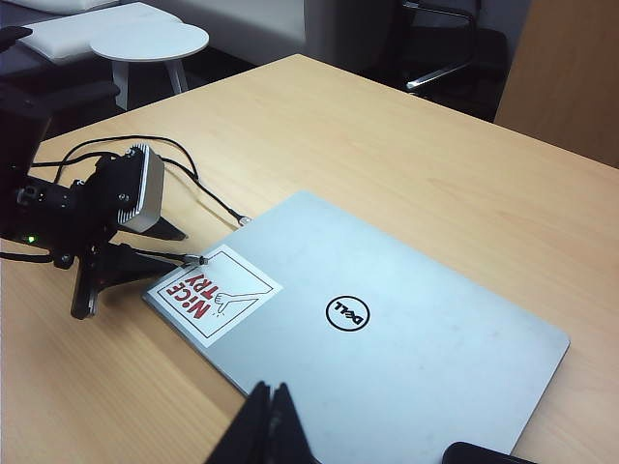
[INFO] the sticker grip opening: 9.2 centimeters
